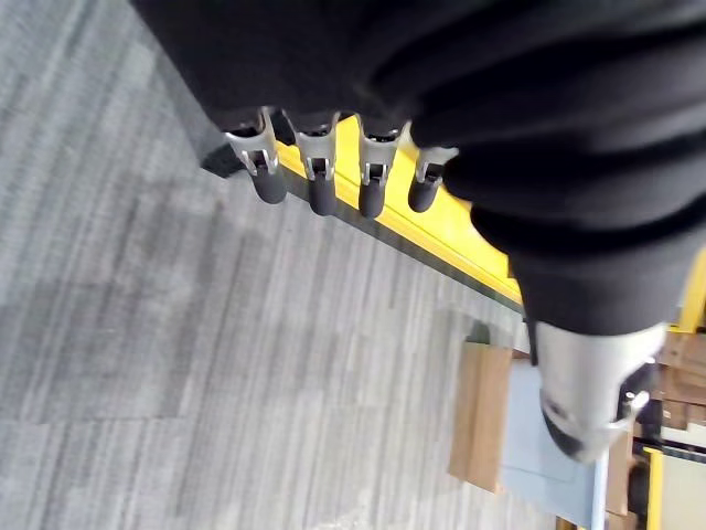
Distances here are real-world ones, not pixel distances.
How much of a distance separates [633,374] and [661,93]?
0.161ft

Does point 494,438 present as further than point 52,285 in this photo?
Yes

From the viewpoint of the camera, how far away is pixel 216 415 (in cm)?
63.6

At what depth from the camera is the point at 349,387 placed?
872 millimetres

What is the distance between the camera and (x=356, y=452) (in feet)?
2.961

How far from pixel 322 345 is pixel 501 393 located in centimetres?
75.4

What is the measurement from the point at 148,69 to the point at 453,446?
53.11 inches

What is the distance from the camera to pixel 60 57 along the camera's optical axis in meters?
0.460

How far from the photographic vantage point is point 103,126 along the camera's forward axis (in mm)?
496

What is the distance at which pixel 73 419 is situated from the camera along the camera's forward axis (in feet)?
1.599

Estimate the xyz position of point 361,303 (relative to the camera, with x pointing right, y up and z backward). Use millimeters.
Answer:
(0, -45, -887)

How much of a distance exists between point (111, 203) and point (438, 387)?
101.8 cm

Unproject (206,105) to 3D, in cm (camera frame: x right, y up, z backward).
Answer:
(-3.7, 4.3, -8.1)

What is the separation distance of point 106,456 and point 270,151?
60.3cm

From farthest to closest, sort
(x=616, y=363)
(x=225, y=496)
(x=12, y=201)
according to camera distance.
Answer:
(x=225, y=496) > (x=12, y=201) > (x=616, y=363)

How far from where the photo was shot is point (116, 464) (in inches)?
20.70

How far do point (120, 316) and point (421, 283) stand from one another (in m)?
0.778

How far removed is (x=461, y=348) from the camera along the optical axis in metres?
1.255

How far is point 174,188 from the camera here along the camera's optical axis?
0.567 meters

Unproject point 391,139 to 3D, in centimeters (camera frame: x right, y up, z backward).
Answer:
(1.2, 6.2, -14.5)

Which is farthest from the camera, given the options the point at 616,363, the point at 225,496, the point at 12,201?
the point at 225,496

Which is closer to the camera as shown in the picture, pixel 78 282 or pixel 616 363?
pixel 616 363

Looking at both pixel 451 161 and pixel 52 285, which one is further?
pixel 52 285
